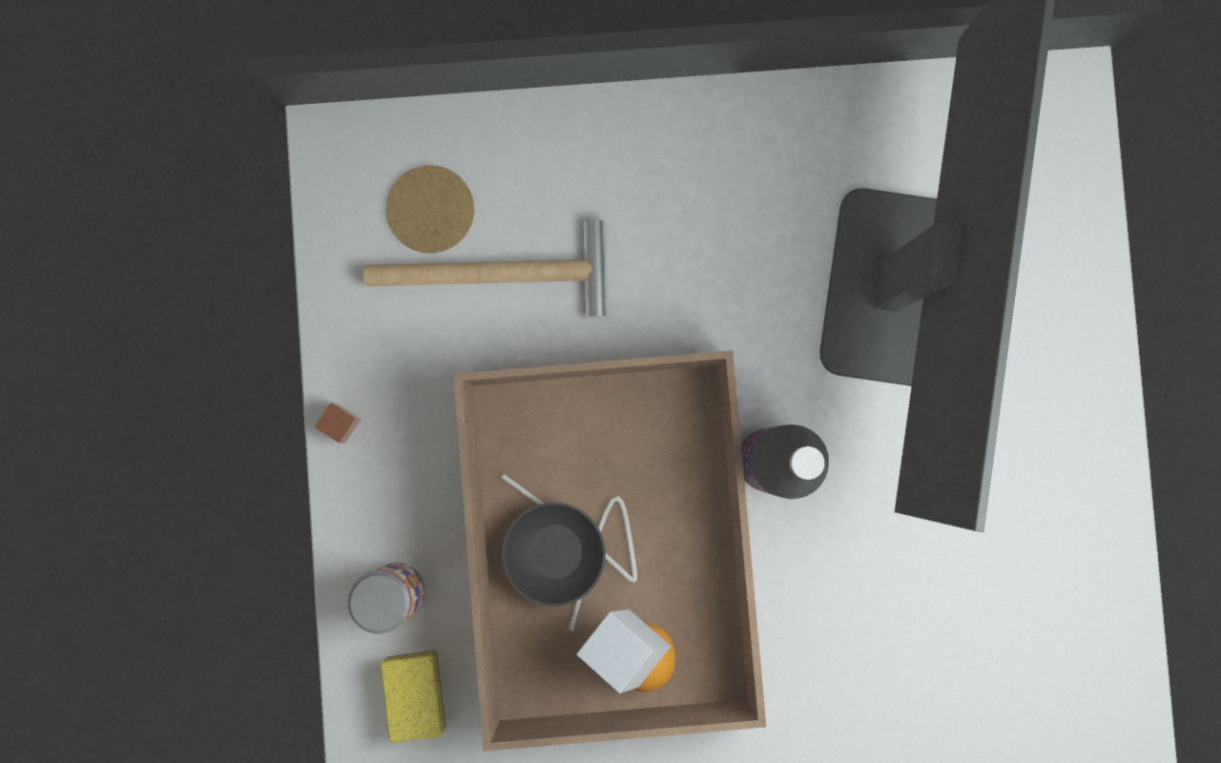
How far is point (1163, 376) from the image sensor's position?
2.24 metres

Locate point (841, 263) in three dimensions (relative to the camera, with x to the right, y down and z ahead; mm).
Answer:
(267, -136, 1541)

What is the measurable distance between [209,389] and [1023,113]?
5.033ft

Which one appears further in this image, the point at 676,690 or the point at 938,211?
the point at 676,690

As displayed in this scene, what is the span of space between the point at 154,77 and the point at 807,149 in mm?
1256

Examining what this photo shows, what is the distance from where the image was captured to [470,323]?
1550 mm

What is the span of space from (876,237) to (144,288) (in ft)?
4.28

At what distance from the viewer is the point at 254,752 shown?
2212mm

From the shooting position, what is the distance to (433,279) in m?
1.53

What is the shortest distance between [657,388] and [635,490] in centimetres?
12.0

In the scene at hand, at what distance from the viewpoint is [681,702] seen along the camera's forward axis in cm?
152.4

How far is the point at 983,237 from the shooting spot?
1196 millimetres

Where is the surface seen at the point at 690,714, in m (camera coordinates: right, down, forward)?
(0.087, 0.366, 1.465)

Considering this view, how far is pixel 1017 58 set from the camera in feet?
3.83

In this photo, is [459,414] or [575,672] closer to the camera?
[459,414]

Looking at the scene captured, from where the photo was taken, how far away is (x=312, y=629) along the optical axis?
222.2 centimetres

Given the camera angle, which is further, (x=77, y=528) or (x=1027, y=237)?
(x=77, y=528)
